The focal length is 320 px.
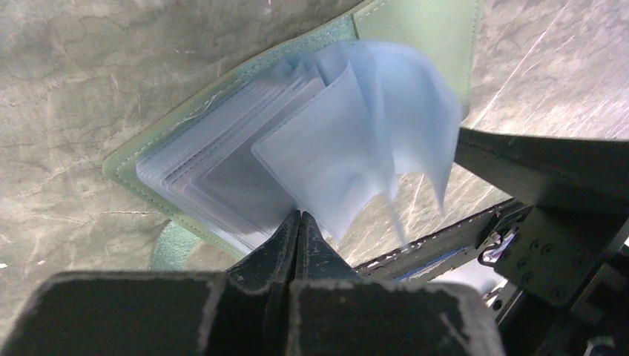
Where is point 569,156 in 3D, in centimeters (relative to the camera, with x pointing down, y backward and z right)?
(-0.8, -11.2, 9.0)

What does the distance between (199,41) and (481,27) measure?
0.143m

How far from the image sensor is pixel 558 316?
12.6 cm

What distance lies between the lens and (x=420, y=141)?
164 mm

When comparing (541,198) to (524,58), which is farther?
(524,58)

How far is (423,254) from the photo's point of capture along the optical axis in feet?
1.163

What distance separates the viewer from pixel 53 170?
4.09 inches

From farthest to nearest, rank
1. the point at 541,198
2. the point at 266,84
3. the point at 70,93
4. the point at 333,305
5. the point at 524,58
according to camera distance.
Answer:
the point at 524,58 → the point at 541,198 → the point at 266,84 → the point at 70,93 → the point at 333,305

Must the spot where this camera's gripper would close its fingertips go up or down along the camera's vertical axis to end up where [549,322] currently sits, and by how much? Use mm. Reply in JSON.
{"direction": "down", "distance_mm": 43}

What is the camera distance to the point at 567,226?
13.6cm

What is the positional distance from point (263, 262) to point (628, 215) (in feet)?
0.409

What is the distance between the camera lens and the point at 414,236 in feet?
1.014

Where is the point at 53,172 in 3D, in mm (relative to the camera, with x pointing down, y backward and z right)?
(-2, -104, -86)

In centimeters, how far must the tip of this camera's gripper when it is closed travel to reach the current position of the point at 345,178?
3.0

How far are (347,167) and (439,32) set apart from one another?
0.078 meters

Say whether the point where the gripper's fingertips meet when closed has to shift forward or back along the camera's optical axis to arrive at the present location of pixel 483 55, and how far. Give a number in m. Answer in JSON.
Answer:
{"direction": "forward", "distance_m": 0.031}

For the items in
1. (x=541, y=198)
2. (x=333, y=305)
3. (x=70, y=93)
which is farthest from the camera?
(x=541, y=198)

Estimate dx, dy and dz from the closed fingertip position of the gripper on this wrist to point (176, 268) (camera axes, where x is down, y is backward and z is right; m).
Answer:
(0.028, -0.014, -0.064)

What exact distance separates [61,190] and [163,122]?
0.042m

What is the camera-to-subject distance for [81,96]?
0.311ft

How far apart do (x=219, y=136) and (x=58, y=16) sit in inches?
2.14

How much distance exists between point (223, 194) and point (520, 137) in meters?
0.118

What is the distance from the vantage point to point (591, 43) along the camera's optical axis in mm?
236

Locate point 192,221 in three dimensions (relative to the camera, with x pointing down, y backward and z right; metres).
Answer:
(0.019, -0.145, -0.055)

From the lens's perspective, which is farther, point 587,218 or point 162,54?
point 587,218

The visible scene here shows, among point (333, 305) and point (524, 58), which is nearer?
point (333, 305)

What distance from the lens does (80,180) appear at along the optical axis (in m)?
0.110
